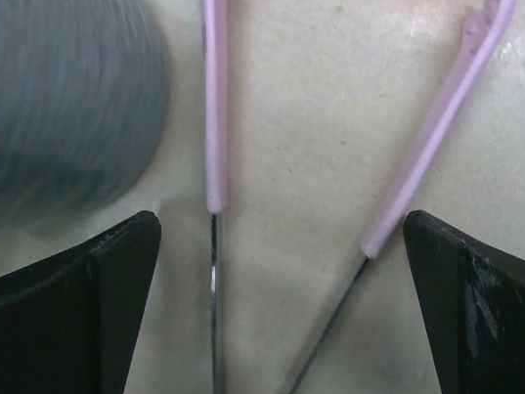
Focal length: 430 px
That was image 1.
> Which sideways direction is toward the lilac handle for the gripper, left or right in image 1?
right
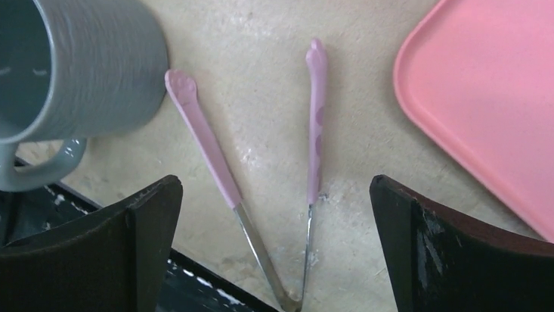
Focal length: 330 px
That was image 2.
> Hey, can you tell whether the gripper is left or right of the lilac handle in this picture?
right
